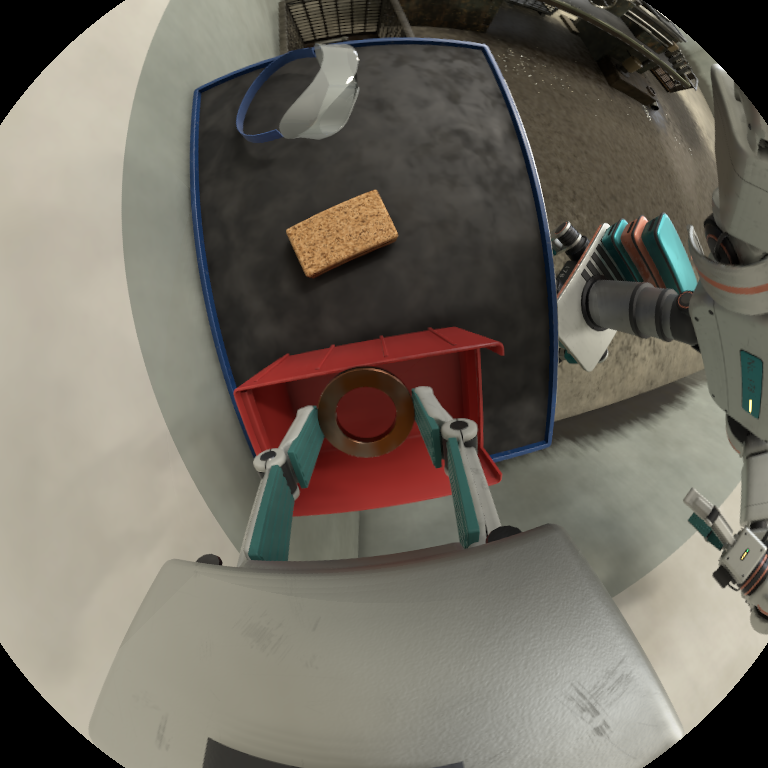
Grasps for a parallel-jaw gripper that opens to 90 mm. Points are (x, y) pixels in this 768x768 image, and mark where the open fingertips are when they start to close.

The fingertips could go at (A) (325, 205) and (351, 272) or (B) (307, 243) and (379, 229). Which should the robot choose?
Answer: A

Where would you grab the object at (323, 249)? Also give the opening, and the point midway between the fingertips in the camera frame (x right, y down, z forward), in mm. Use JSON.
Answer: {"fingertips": [[328, 206], [357, 267]], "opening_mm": 84, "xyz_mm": [-47, -170, 286]}

